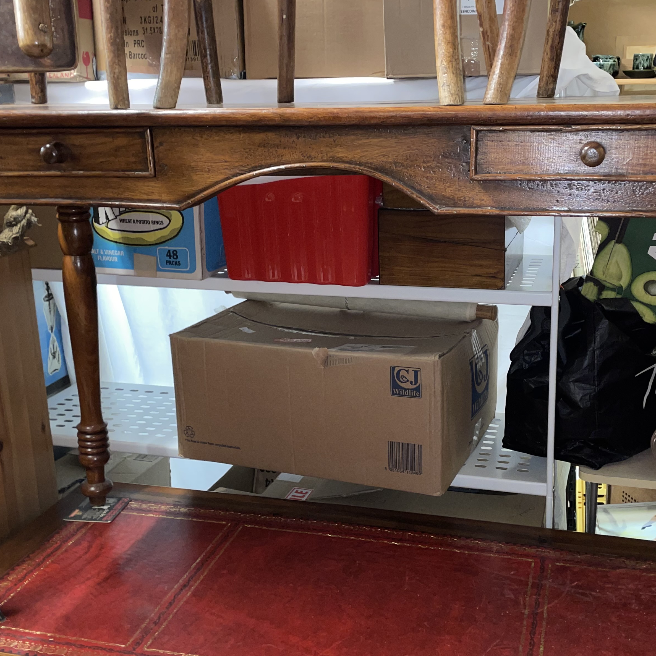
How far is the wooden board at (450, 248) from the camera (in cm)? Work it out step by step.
Edges: (378, 246), (506, 251)
Physical span ≈ 25.5 cm
Span in pixels = √((506 − 378)² + (251 − 246)²) = 128 px
Focal length ≈ 820 px
Distance = focal length × physical span ÷ span in pixels = 820 × 25.5 ÷ 128 = 163.4 cm
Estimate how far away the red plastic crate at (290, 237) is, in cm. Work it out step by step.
Edges: (221, 230), (377, 230)
Physical span ≈ 32.6 cm
Span in pixels = 377 − 221 = 156 px
Distance = focal length × physical span ÷ span in pixels = 820 × 32.6 ÷ 156 = 171.4 cm
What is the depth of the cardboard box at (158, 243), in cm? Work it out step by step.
Edges: (92, 248), (222, 238)
Physical span ≈ 29.5 cm
Span in pixels = √((222 − 92)² + (248 − 238)²) = 130 px
Distance = focal length × physical span ÷ span in pixels = 820 × 29.5 ÷ 130 = 186.1 cm
